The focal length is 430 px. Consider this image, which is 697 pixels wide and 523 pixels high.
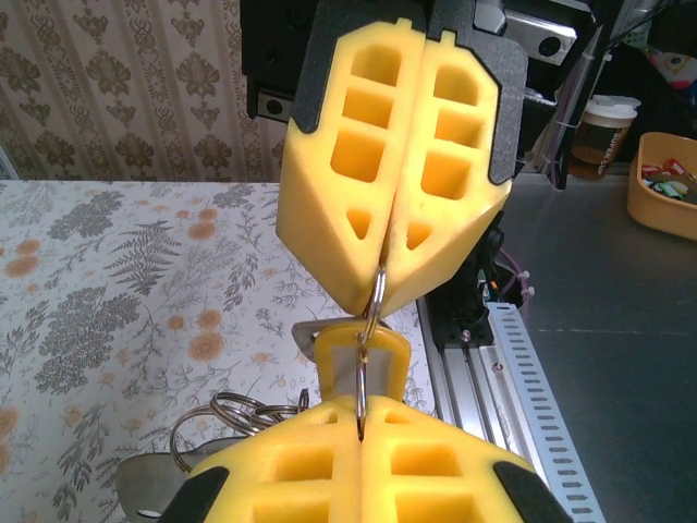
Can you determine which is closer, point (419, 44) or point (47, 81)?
point (419, 44)

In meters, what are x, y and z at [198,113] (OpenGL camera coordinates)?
(-0.262, 0.253, -0.720)

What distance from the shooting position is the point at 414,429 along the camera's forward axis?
7.4 centimetres

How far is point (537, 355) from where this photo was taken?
50.1 cm

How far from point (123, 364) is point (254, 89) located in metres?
0.43

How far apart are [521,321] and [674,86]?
2.496 ft

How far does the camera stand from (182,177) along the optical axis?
80.5 centimetres

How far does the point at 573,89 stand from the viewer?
0.69 meters

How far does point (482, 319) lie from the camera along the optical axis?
1.709 ft

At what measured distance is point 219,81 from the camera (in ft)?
2.24

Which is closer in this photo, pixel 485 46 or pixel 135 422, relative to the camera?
pixel 485 46

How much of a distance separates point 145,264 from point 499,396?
48.5 cm

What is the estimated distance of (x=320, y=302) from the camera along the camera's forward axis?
1.796 ft

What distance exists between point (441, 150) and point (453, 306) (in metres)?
0.45

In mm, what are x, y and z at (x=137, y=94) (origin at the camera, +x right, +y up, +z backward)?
(-354, 277, -694)

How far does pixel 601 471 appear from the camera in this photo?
0.41m

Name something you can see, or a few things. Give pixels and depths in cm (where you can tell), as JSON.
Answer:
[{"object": "keyring", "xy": [373, 311]}, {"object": "grey metal blade", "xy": [147, 485]}, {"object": "paper cup", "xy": [604, 125], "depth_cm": 71.5}, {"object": "yellow bin", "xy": [667, 185], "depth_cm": 72.4}, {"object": "grey window", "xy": [382, 377]}]

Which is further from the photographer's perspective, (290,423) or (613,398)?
(613,398)
